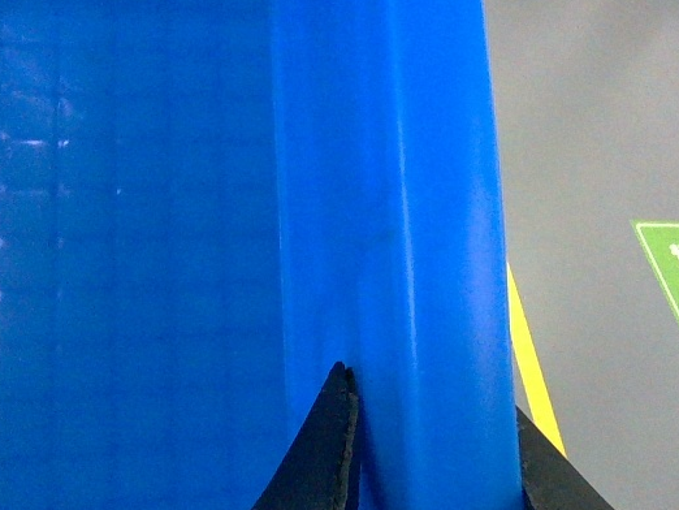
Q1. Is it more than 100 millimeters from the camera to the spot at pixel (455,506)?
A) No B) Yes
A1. A

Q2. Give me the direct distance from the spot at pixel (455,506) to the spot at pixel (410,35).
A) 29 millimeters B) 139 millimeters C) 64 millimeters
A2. C

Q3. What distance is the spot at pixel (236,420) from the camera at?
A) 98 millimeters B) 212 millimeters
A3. B

